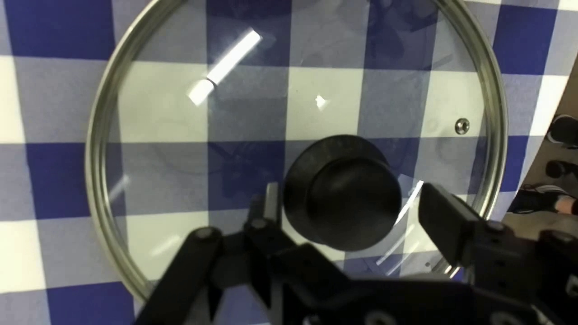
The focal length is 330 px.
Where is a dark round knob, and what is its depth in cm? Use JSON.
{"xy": [342, 197], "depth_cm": 15.7}
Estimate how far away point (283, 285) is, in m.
0.098
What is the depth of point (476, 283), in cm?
8.7
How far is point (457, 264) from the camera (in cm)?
13.5
